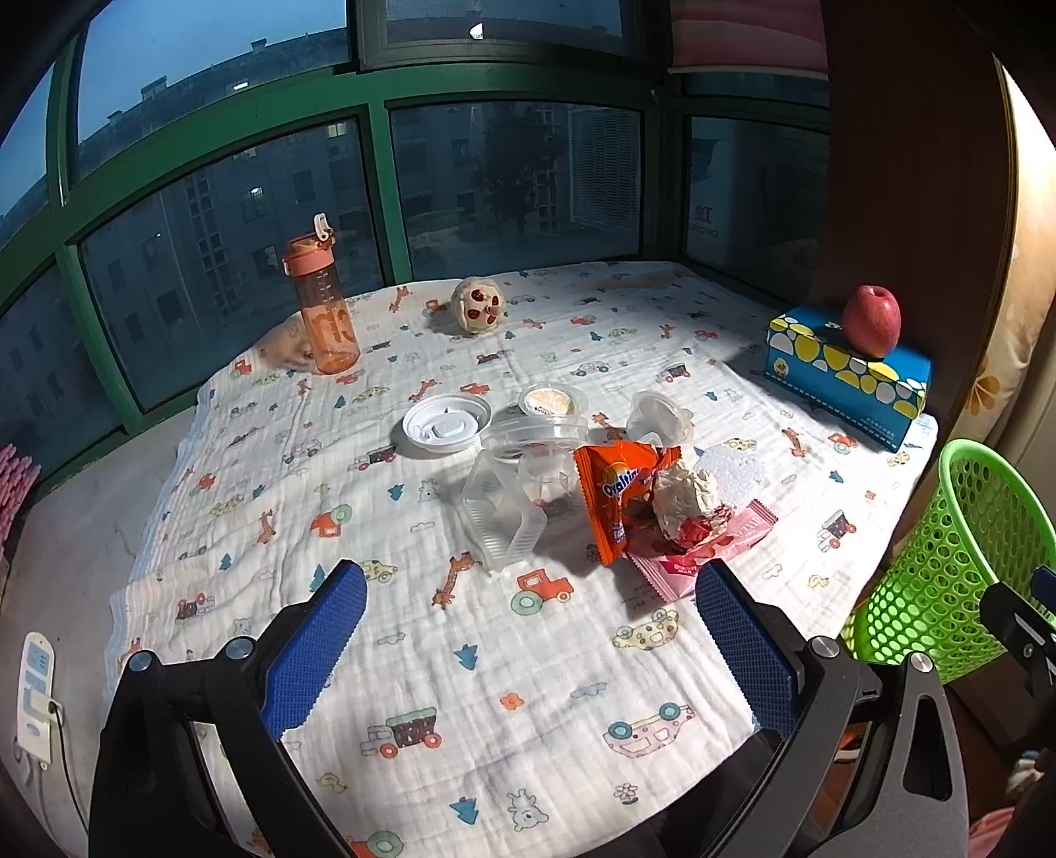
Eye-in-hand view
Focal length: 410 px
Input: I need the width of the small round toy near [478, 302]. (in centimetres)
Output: 8.1 centimetres
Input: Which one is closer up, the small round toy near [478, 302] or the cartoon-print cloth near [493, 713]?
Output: The nearer one is the cartoon-print cloth.
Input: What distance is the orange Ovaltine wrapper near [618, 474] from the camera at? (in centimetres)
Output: I'd estimate 25.6 centimetres.
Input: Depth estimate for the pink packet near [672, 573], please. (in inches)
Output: Estimated at 10.0 inches.
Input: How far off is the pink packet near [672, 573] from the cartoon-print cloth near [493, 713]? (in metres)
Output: 0.149 metres or so.
